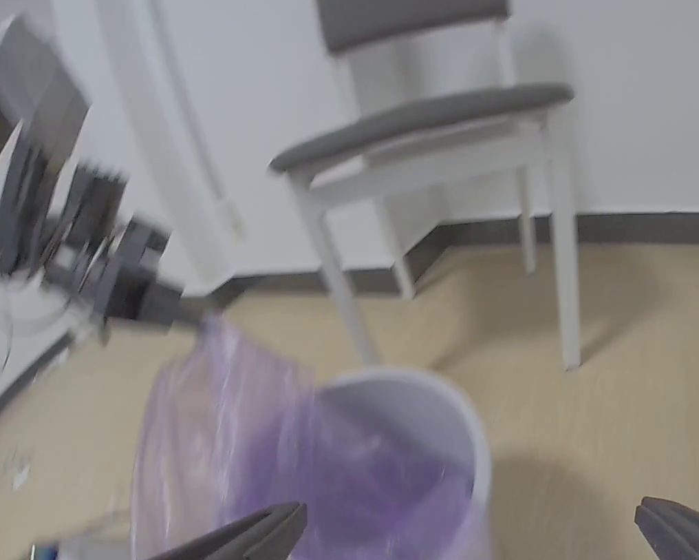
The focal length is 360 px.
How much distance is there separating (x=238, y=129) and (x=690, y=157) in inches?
47.96

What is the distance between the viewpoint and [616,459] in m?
0.33

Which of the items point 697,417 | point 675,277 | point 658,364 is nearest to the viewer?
point 697,417

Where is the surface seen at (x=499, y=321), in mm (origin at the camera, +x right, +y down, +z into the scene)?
(314, 84, 706)

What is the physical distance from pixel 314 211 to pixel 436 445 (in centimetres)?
33.9

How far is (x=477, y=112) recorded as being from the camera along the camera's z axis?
36.8 cm

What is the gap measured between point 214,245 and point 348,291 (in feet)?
3.36

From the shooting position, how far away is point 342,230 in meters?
1.00

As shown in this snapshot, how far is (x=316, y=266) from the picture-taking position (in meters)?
1.14

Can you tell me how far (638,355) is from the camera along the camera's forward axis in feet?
1.49

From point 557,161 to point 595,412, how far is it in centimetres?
36.5

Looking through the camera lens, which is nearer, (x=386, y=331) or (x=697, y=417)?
(x=697, y=417)

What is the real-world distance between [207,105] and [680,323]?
54.15 inches

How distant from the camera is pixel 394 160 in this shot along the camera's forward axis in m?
0.45

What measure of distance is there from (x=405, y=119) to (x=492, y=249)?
741mm

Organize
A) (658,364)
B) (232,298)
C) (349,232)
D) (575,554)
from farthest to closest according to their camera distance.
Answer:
1. (232,298)
2. (349,232)
3. (658,364)
4. (575,554)

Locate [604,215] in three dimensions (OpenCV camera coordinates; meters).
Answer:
(0.651, -0.194, 0.775)

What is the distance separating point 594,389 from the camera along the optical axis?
1.469 ft

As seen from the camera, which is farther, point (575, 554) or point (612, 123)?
point (612, 123)

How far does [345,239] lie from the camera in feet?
3.29

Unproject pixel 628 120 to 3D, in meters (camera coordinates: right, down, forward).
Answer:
(0.622, -0.411, 0.644)

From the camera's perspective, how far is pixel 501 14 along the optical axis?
1.941 ft

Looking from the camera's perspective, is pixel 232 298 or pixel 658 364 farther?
pixel 232 298
